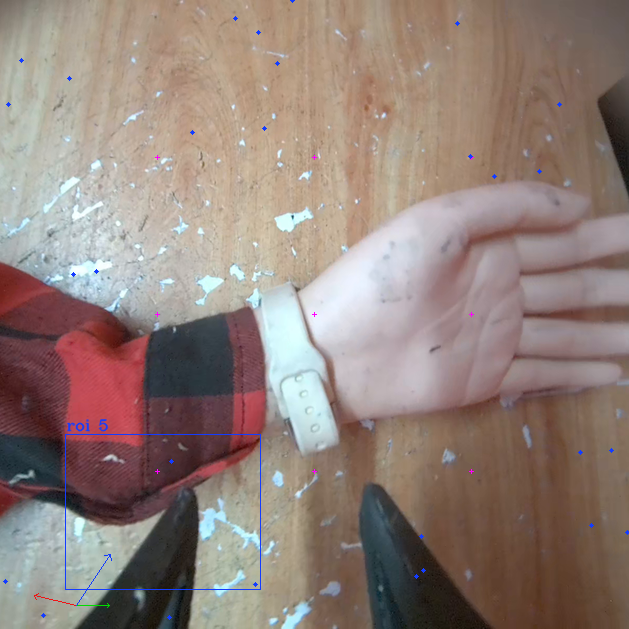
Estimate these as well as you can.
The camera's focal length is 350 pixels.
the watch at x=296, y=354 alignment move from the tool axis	right: 0.2 inches; up: 0.7 inches
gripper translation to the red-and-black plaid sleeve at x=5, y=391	left: 3.4 inches; up: 0.6 inches; forward: 1.0 inches
